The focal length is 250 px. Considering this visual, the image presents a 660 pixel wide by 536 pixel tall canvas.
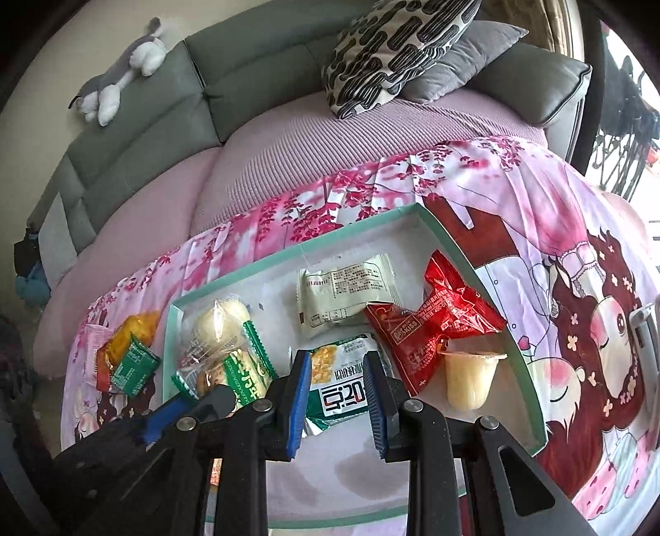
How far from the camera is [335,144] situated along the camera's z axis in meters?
0.366

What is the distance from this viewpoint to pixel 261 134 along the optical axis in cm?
50.0

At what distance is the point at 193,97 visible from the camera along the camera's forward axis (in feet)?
1.985

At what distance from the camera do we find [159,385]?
0.231 meters

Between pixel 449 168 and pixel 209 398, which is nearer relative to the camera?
pixel 209 398

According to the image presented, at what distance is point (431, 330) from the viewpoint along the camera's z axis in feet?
0.456

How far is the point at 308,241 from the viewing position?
23.3 centimetres

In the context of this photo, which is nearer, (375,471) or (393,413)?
(393,413)

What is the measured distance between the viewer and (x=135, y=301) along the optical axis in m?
0.319

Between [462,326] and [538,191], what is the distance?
0.780ft

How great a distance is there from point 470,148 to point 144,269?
1.852ft

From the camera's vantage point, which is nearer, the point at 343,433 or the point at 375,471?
the point at 375,471

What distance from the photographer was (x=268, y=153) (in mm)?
420

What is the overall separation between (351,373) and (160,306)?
0.950 ft

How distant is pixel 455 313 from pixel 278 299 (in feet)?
0.526

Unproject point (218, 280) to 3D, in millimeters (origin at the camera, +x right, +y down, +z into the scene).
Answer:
(-120, -11, 241)

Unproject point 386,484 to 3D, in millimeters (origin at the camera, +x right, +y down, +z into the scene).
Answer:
(36, 133, 134)

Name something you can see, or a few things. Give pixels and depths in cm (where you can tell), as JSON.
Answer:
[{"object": "green-white corn packet", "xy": [342, 379], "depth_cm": 15.8}, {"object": "pink-covered grey sofa", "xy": [289, 136], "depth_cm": 42.8}, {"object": "red packet", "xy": [433, 330], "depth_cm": 13.8}, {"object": "jelly cup", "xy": [470, 379], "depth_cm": 12.7}, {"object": "plush toy", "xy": [119, 78]}, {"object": "patterned cushion", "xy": [392, 49]}]
